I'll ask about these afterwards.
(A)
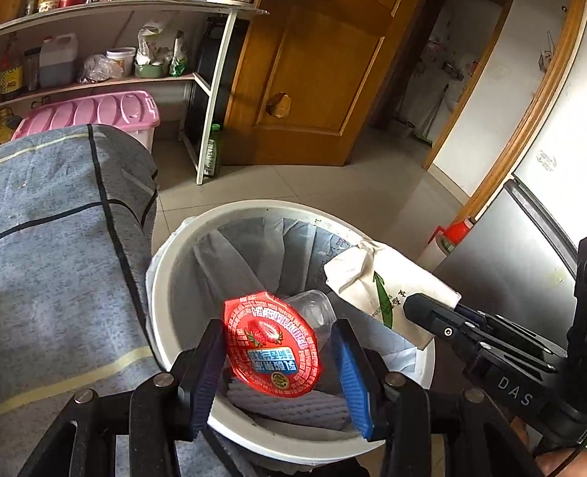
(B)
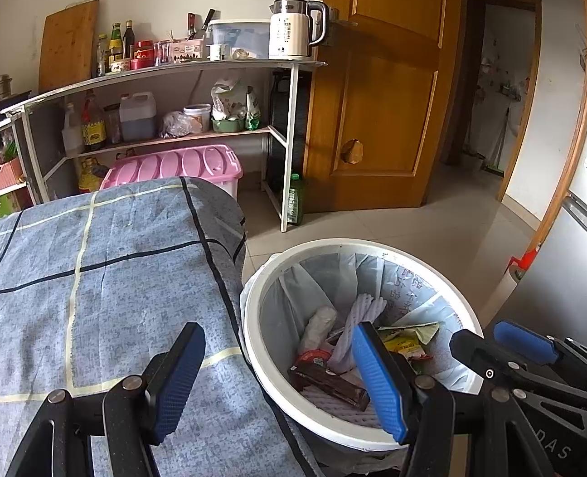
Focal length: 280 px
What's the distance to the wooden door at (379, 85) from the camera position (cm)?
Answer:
109.0
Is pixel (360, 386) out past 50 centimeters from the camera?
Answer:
No
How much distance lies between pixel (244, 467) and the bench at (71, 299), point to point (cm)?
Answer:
24.0
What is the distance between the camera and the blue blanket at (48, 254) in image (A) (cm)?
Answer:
15.9
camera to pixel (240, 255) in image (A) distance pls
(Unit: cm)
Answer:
28.9
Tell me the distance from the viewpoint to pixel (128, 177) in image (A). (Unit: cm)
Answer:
35.3
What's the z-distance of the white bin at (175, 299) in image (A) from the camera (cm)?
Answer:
18.2
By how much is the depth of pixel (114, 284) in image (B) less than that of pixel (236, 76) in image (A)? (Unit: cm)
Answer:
72.7
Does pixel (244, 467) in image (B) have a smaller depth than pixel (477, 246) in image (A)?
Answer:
Yes
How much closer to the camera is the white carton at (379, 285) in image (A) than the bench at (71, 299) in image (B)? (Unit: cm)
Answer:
3.9
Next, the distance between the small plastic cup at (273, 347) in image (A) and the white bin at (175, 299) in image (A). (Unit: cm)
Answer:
11.0
